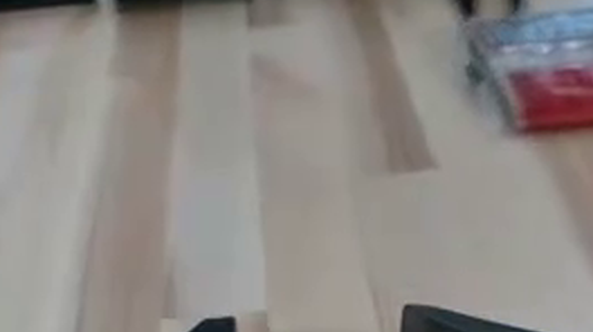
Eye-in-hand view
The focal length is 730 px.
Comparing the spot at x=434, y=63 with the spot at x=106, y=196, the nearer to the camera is the spot at x=106, y=196.
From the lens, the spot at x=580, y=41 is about forty-five centimetres away.
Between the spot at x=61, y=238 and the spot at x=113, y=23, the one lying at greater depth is the spot at x=113, y=23.
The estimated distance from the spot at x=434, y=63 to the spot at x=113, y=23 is twenty-two centimetres.
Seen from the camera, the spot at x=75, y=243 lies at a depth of thirty-four centimetres.
